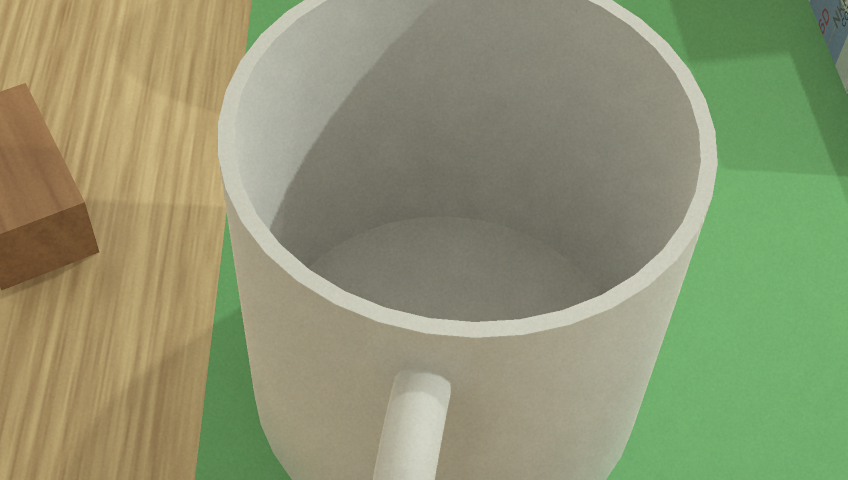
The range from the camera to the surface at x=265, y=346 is twenty-five centimetres.
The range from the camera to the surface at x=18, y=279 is thirty-one centimetres.
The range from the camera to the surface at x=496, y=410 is twenty-three centimetres.
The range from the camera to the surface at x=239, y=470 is twenty-eight centimetres.
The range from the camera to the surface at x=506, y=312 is thirty-one centimetres.
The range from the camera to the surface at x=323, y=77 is twenty-seven centimetres.
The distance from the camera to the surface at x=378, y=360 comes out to twenty-two centimetres.
